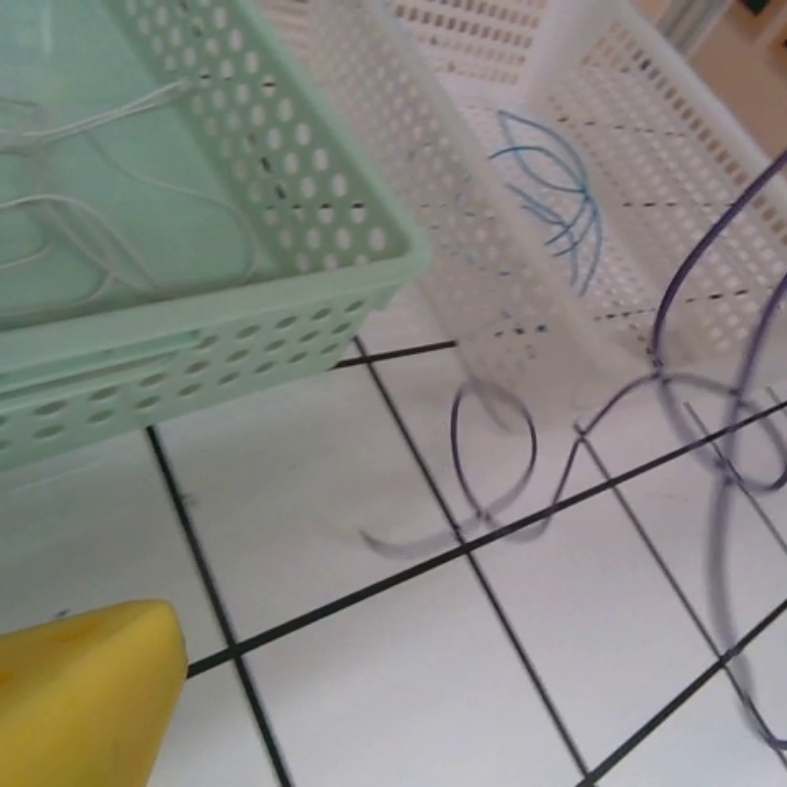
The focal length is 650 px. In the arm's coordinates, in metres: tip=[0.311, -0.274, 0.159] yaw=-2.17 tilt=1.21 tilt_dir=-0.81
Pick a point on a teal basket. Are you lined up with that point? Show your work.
Teal basket: pixel (113, 364)
Going straight down, the gripper lands: below the picture
Gap right in the picture ≈ -0.076 m
Gap up in the picture ≈ 0.088 m
Picture right, in the arm's axes = (cos(yaw), sin(yaw)) = (cos(-2.17), sin(-2.17)) = (-0.564, -0.826)
Picture up, in the arm's axes = (-sin(yaw), cos(yaw)) = (0.826, -0.564)
Move = gap right × picture right + gap up × picture up = -0.076 × (-0.564, -0.826) + 0.088 × (0.826, -0.564) = (0.116, 0.013) m
Target = tip + move = (0.311, -0.274) + (0.116, 0.013) = (0.427, -0.261) m
Length of the move = √(0.116² + 0.013²) = 0.117 m
Lined up (within 0.02 m)? 0.117 ≥ 0.02, so no
